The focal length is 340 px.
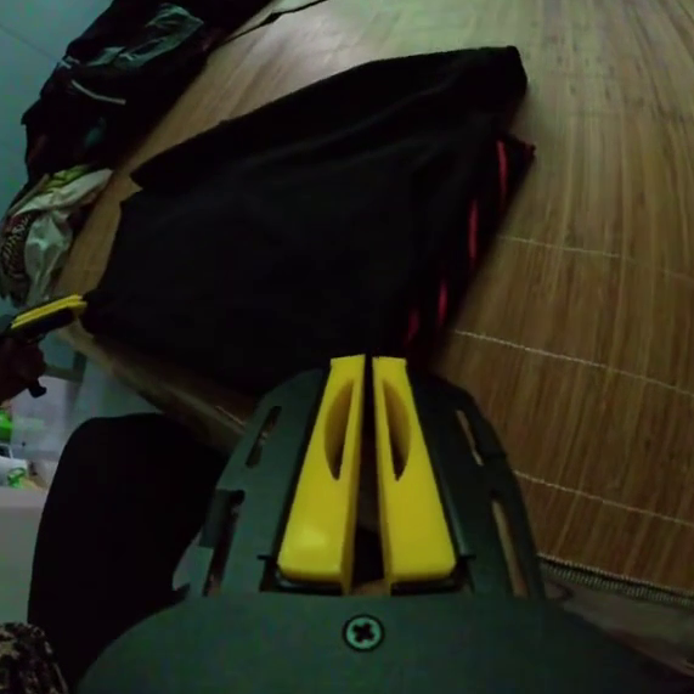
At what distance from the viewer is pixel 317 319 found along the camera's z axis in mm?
214

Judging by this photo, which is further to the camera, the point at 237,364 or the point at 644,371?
the point at 237,364

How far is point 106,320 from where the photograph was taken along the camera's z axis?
0.366m

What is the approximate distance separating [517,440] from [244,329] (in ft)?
0.634

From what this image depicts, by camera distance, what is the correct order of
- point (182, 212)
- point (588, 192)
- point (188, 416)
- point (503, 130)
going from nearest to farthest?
point (588, 192)
point (503, 130)
point (188, 416)
point (182, 212)

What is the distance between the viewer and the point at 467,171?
0.613ft

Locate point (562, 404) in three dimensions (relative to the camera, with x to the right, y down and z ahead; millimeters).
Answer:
(107, 27, 145)

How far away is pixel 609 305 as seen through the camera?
146mm

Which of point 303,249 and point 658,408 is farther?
point 303,249

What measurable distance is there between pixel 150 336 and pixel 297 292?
177 millimetres

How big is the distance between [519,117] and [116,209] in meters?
0.669

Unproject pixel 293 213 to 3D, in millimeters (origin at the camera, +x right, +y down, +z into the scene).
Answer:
(-42, -104, 253)

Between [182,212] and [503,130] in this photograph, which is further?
[182,212]

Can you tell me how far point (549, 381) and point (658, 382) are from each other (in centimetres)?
5.9

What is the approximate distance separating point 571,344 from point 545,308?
0.025 metres

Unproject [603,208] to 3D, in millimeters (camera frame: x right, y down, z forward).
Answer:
(152, -88, 159)

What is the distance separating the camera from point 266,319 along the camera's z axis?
235mm

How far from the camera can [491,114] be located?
20.2cm

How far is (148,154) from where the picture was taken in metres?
0.546

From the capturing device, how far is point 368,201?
219mm

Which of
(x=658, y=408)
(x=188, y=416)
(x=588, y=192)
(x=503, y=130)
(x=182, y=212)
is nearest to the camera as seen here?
(x=658, y=408)

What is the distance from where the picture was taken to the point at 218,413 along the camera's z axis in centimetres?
24.8

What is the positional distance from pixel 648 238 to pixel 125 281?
1.650ft
